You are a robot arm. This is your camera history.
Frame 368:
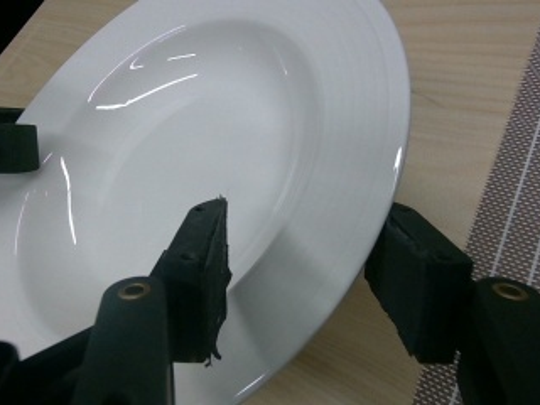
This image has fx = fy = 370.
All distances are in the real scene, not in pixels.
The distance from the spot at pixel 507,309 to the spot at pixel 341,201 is 4.1 cm.
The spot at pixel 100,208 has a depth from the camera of 18.7 cm.
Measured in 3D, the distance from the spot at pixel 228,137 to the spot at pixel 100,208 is 7.8 cm.
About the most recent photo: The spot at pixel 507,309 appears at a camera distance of 6.4 cm.
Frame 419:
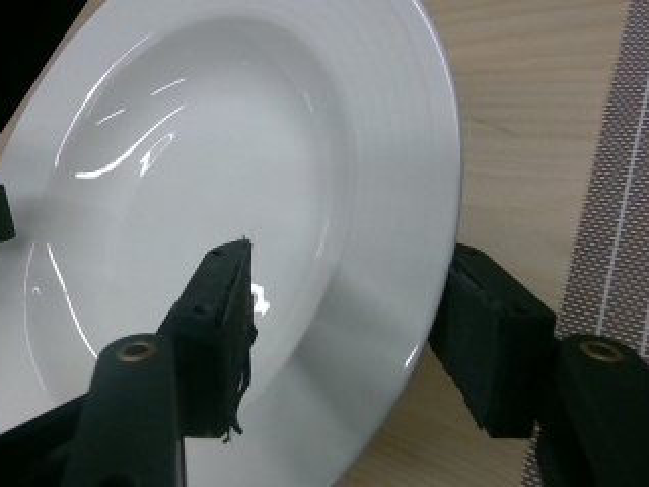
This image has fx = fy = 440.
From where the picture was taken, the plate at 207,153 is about 17.4 cm away.
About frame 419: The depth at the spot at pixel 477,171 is 20.1 cm.
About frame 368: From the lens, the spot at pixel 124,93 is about 19.4 cm away.
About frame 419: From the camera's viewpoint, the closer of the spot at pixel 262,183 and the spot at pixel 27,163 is the spot at pixel 262,183.
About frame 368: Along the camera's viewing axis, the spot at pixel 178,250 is 7.6 cm out.
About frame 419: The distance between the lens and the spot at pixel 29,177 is 19.3 cm.
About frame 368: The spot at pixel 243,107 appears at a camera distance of 16.8 cm.
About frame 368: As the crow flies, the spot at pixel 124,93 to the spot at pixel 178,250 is 14.8 cm.
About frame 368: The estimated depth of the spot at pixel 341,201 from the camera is 9.1 cm.
